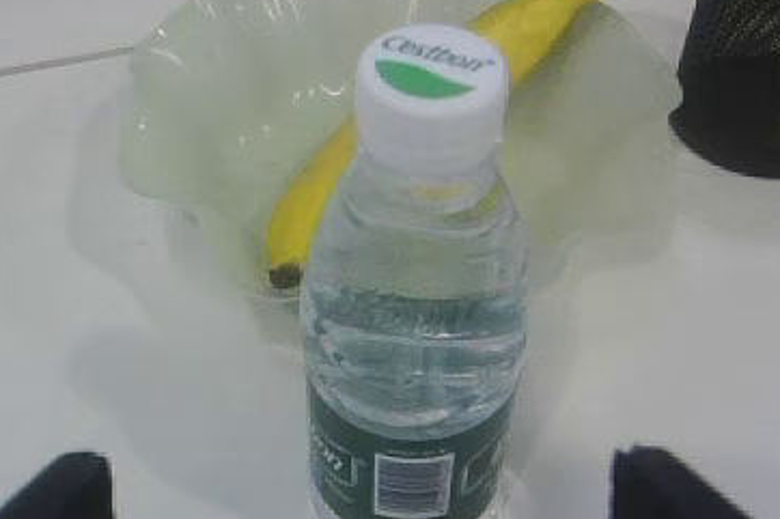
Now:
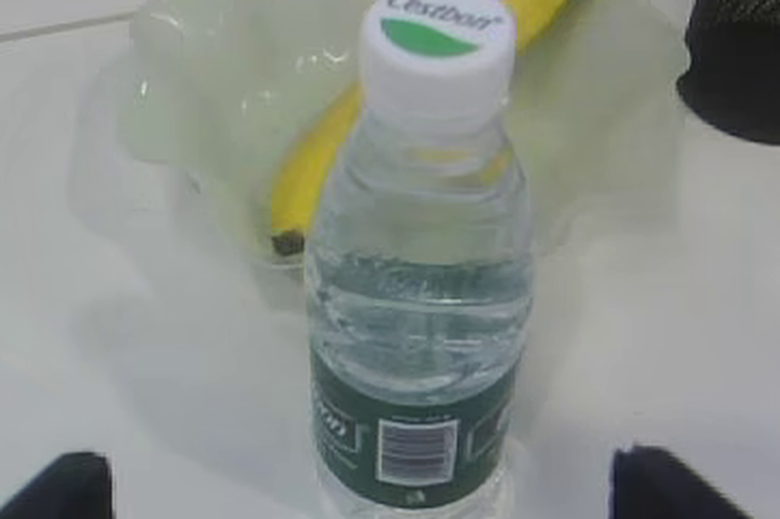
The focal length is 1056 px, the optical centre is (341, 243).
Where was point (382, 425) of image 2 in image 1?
[378, 459]
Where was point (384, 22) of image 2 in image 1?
[379, 64]
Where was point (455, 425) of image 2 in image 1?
[451, 459]
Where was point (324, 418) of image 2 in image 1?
[320, 452]
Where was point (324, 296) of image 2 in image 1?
[320, 330]
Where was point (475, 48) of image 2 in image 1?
[468, 89]
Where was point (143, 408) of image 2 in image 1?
[140, 441]
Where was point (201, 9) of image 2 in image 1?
[200, 45]
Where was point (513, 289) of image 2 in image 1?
[508, 323]
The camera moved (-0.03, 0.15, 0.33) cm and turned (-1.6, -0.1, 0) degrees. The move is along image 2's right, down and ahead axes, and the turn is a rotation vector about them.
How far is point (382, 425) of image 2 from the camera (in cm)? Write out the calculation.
Same point in image 1: (378, 459)
Lens distortion: small
Without the rotation = (378, 459) rotated by (1.6, 0.1, 0) degrees = (380, 428)
Disparity in y = 428 − 425 = 3 px, too small to triangulate
Depth by eye ≈ 27.5 cm
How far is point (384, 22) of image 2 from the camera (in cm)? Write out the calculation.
Same point in image 1: (379, 64)
Lens distortion: small
Without the rotation = (379, 64) rotated by (1.6, 0.1, 0) degrees = (381, 33)
Disparity in y = 33 − 22 = 11 px
Pixels from centre = 33 − 243 = -210 px
Depth = (focal length × move down − pixels from centre × move ahead) / disparity = (1056 × 0.15 − (-210) × 0.33) / 11 = (158.4 − (-69.3)) / 11 = 227.7 / 11 = 20.7 cm
